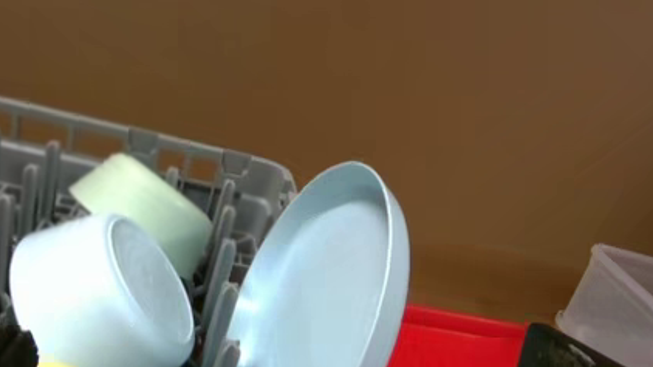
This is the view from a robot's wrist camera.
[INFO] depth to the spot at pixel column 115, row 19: 21.0 inches
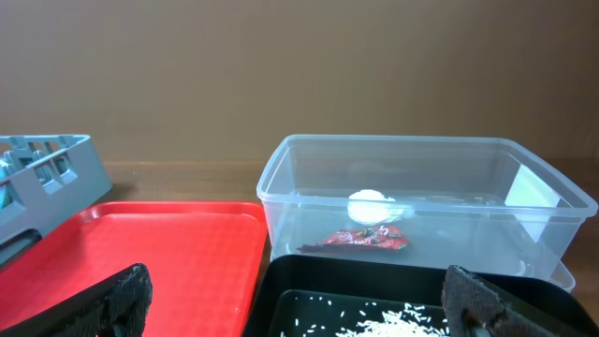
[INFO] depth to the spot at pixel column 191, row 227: 16.9 inches
